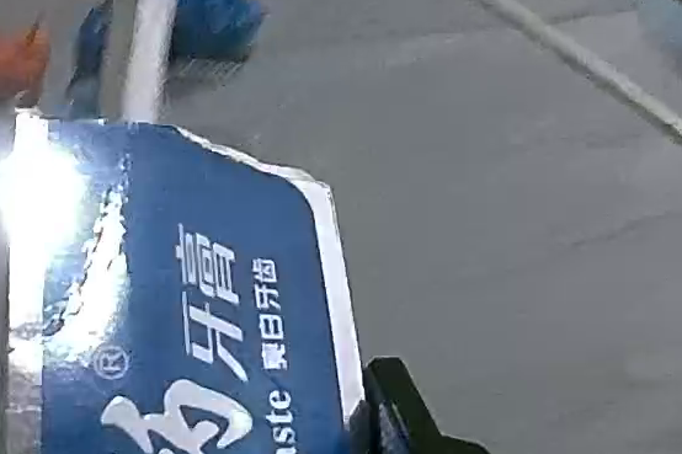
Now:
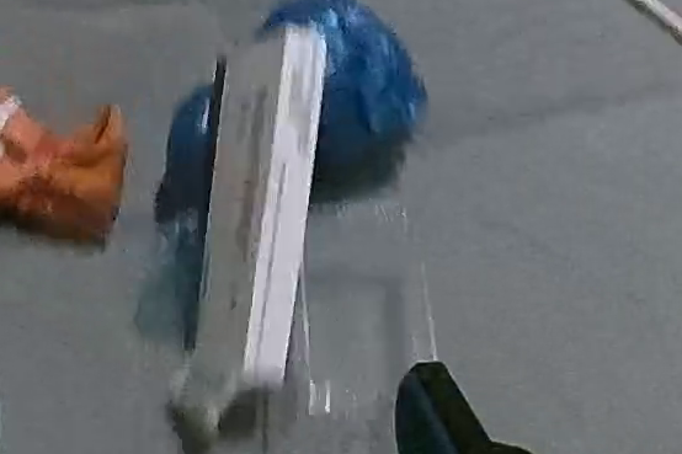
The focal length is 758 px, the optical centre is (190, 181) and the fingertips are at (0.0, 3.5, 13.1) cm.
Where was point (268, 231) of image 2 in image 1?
[136, 64]
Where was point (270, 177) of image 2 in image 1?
[135, 40]
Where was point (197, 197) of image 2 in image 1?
[93, 68]
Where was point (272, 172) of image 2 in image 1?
[137, 36]
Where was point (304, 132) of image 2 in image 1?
[161, 8]
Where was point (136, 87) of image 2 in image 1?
[58, 19]
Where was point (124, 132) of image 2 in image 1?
[48, 39]
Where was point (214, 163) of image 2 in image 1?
[105, 45]
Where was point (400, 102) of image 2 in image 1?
[237, 12]
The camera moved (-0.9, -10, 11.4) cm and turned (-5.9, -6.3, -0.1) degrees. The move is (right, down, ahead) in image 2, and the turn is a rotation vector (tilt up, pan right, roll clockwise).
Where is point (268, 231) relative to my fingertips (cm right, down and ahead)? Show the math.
In image 1: (136, 64)
Lens distortion: small
Corrected for the turn = (136, 64) rotated by (5.9, 6.3, 0.1) degrees = (220, -17)
Disparity in y = -17 - 231 = -248 px
Pixels from centre = -17 - 181 = -198 px
Depth = (focal length * move down - pixels from centre * move ahead) / disparity = (758 * (-10) - (-198) * 11.4) / (-248) = (-7580 - (-2257.2)) / (-248) = -5322.8 / (-248) = 21.5 cm
Right of the camera = (x - centre x) * depth / focal length = (268 - 190) * 21.5 / 758 = 2.2 cm
Down from the camera = (y - centre y) * depth / focal length = (231 - 181) * 21.5 / 758 = 1.4 cm
Offset = (right, down, depth) - fingertips = (2.2, 1.4, 21.5) - (0.0, 3.5, 13.1) = (2.2, -2.1, 8.4) cm
Between the fingers? no
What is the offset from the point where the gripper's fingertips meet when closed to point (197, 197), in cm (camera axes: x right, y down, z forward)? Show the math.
In image 1: (93, 68)
Lens distortion: small
Corrected for the turn = (93, 68) rotated by (5.9, 6.3, 0.1) degrees = (176, -12)
Disparity in y = -12 - 197 = -209 px
Pixels from centre = -12 - 181 = -193 px
Depth = (focal length * move down - pixels from centre * move ahead) / disparity = (758 * (-10) - (-193) * 11.4) / (-209) = (-7580 - (-2200.2)) / (-209) = -5379.8 / (-209) = 25.7 cm
Right of the camera = (x - centre x) * depth / focal length = (197 - 190) * 25.7 / 758 = 0.2 cm
Down from the camera = (y - centre y) * depth / focal length = (197 - 181) * 25.7 / 758 = 0.5 cm
Offset = (right, down, depth) - fingertips = (0.2, 0.5, 25.7) - (0.0, 3.5, 13.1) = (0.2, -3.0, 12.6) cm
Between the fingers? no
